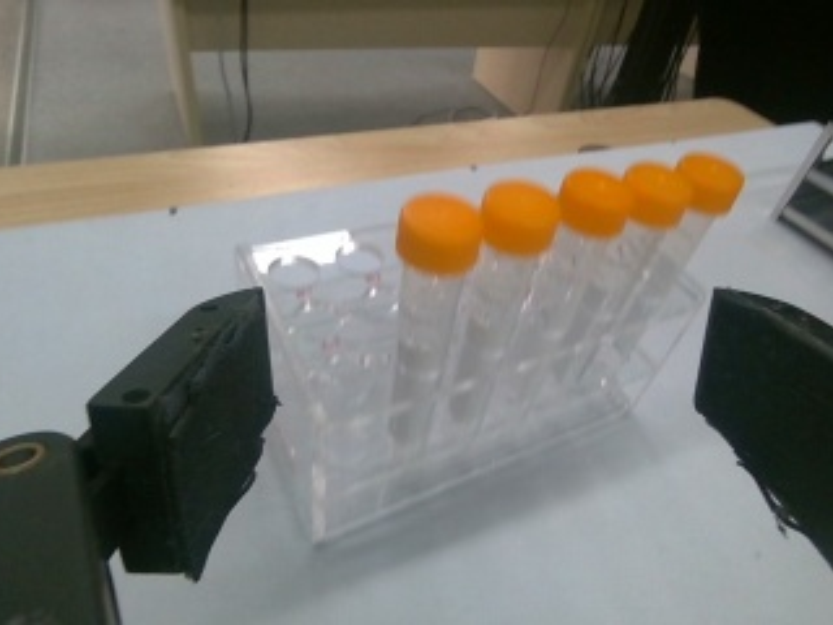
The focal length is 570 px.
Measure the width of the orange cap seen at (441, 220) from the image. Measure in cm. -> 2.0 centimetres
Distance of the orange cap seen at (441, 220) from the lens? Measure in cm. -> 13.6 centimetres
